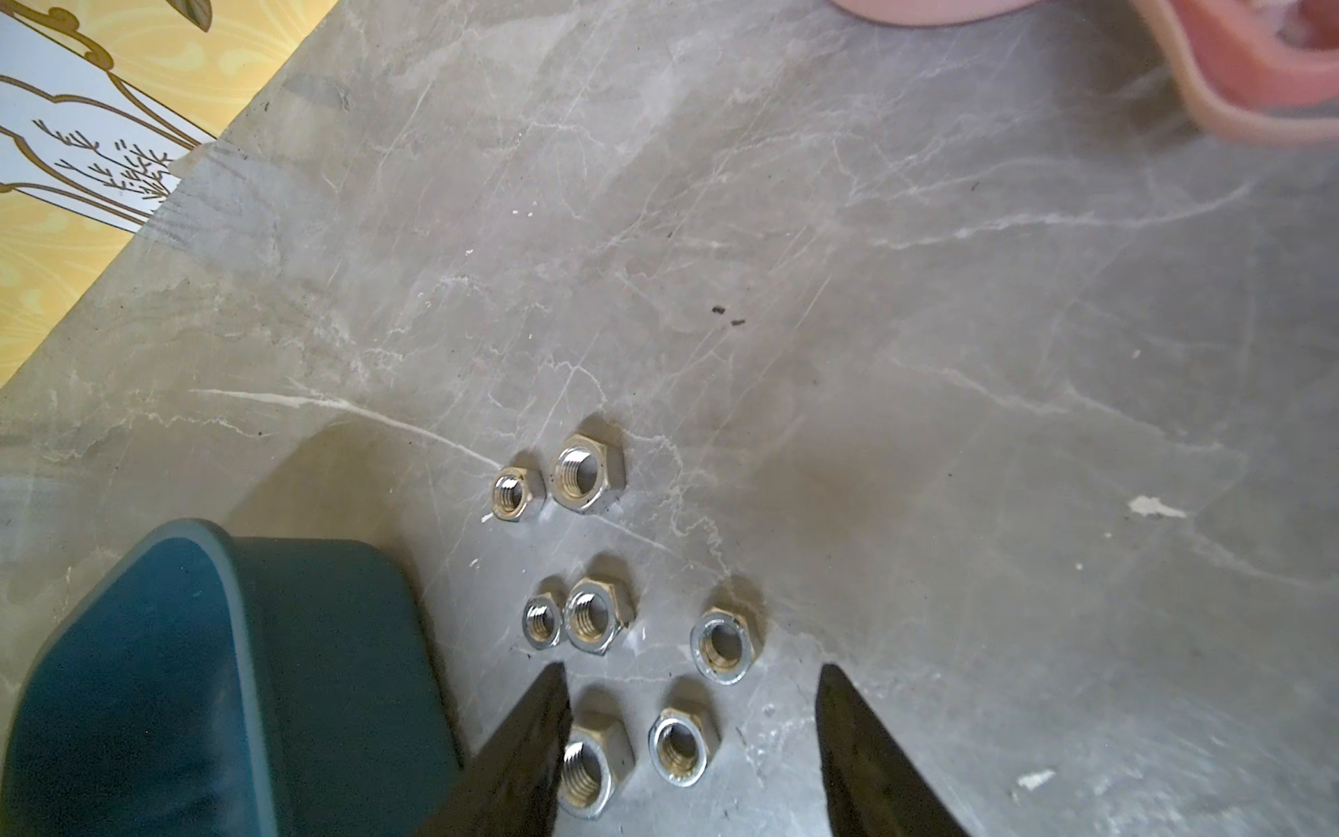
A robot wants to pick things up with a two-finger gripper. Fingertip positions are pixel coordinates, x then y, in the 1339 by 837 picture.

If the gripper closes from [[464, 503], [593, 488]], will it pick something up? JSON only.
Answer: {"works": false, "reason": "blocked"}

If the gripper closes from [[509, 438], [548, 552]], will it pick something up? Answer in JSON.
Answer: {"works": true}

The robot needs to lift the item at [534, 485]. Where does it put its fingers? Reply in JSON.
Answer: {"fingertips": [[520, 554], [529, 441]]}

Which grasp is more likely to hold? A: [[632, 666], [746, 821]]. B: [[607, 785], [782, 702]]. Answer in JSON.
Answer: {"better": "A", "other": "blocked"}

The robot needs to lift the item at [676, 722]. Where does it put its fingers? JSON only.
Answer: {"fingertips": [[643, 679], [733, 802]]}

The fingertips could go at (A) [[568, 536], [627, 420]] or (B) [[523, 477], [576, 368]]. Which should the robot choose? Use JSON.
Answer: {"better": "A", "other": "misses"}

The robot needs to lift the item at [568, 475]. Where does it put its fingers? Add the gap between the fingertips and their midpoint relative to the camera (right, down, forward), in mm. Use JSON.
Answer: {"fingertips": [[584, 548], [603, 406]], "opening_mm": 48, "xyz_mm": [-33, 19, 172]}

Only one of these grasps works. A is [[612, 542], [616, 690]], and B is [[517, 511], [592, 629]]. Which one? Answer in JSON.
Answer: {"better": "A", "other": "finger_hits_object"}

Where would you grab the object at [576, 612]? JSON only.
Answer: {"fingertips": [[572, 674], [607, 555]]}

